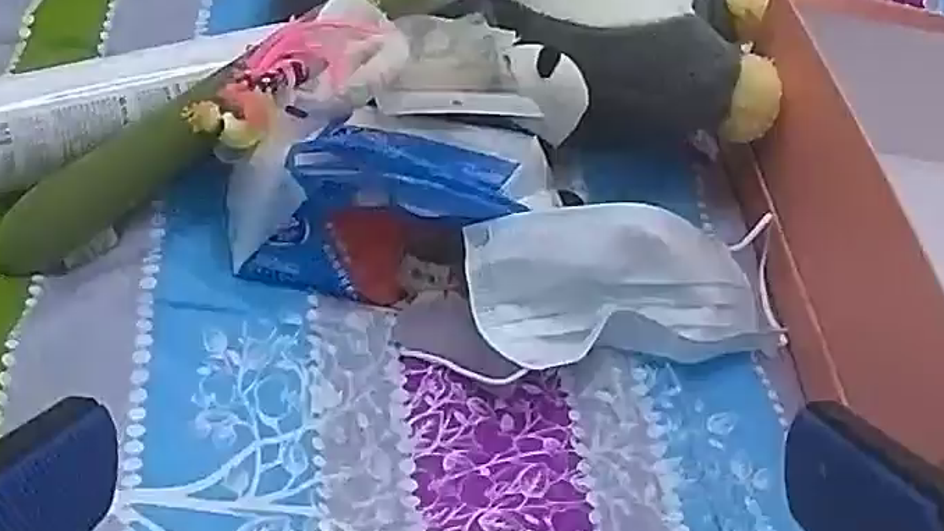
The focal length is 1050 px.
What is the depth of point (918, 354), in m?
0.420
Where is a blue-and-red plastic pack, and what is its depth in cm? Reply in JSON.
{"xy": [387, 206], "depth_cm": 49.2}
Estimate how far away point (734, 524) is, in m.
0.434
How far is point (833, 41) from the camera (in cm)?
64.7
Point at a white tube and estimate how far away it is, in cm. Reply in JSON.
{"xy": [81, 116], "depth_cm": 50.4}
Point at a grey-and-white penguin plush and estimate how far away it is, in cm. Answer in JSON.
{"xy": [603, 11], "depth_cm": 59.0}
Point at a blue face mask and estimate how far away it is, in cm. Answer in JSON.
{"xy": [603, 283], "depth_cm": 48.8}
